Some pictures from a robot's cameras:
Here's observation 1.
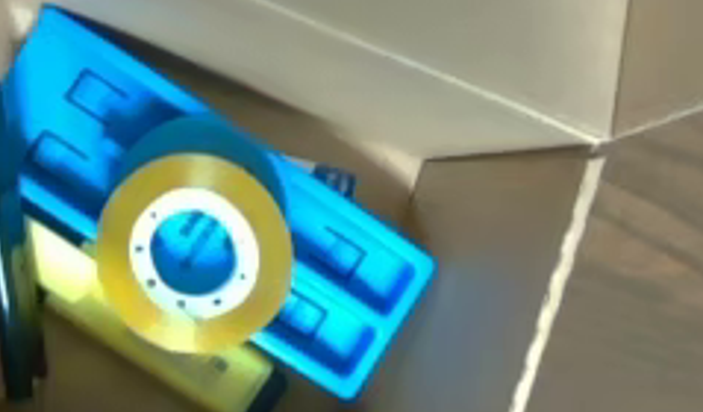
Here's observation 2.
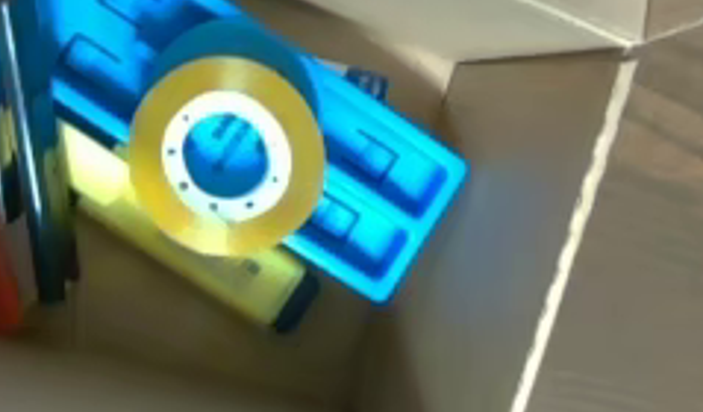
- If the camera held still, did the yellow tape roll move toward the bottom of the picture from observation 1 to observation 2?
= no
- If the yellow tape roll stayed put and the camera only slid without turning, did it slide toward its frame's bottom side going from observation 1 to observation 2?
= yes
